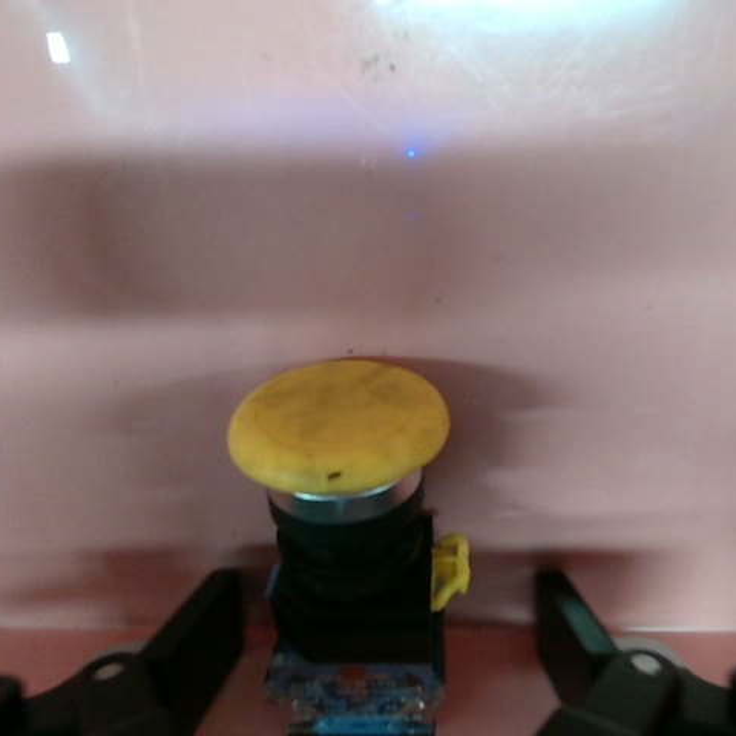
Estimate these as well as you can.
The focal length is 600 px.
Is 100 millimeters more than the distance from the fingertips to the button located at (x=341, y=506)?

yes

